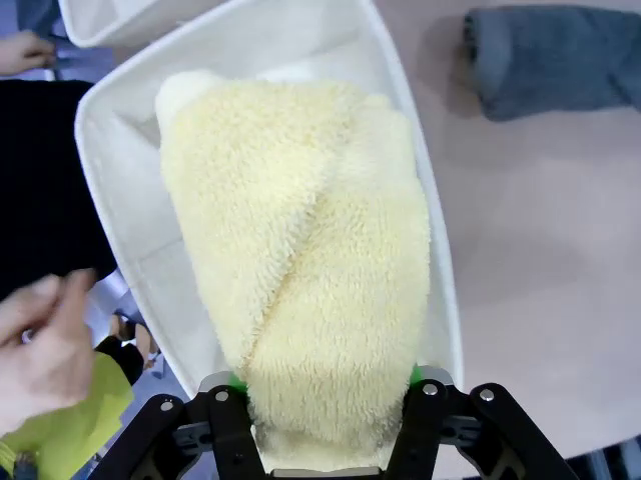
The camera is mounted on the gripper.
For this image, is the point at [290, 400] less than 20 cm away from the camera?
yes
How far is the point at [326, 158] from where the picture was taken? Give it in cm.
~9.4 cm
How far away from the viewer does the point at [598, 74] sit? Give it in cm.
~16.9 cm
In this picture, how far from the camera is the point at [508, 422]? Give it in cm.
~8.3 cm
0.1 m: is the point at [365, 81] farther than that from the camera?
yes
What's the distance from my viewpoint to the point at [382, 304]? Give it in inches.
~4.0 in
